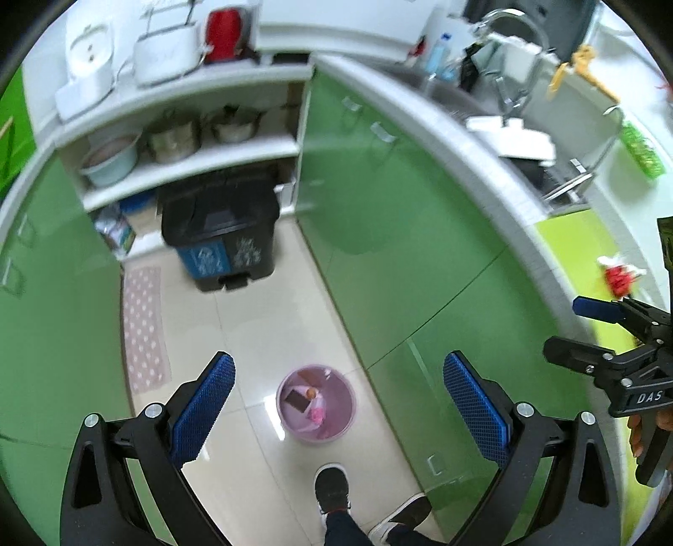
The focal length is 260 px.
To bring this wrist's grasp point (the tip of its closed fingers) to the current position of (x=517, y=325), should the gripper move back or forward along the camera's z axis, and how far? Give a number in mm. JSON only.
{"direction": "forward", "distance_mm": 165}

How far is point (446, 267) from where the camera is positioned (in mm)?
410

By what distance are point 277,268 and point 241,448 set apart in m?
0.752

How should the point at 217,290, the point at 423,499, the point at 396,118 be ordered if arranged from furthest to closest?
the point at 217,290 → the point at 423,499 → the point at 396,118

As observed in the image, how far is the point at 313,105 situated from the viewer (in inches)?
27.00

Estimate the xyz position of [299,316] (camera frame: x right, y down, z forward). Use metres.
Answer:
(-0.159, 0.127, 1.015)

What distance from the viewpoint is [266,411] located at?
0.800 metres

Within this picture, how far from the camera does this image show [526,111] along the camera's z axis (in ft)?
1.682

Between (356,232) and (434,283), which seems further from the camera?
(356,232)

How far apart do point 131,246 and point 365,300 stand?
1079mm

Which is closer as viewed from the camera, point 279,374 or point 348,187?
point 348,187

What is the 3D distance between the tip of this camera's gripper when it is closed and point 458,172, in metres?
0.312

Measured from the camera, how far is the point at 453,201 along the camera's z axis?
1.150 ft

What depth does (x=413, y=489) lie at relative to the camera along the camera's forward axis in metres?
0.714

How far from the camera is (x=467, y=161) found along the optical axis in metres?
0.291

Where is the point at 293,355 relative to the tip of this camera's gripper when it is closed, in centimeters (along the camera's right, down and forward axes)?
(-17.1, 23.1, 79.7)

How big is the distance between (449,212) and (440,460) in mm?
641

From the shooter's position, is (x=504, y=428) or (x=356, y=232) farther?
(x=356, y=232)

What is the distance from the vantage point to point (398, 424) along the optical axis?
76.3 centimetres

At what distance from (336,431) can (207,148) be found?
1095 mm

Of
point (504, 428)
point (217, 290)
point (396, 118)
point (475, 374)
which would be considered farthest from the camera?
point (217, 290)

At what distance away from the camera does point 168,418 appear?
62 millimetres

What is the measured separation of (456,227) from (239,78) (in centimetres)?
72.2

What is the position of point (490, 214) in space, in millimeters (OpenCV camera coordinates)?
(196, -91, 286)

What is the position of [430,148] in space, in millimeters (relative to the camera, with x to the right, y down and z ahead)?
(140, -211, 344)

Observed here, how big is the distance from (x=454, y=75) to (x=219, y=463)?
1605 millimetres

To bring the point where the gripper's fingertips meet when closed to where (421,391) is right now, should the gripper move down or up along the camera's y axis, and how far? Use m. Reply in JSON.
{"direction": "down", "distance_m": 0.233}
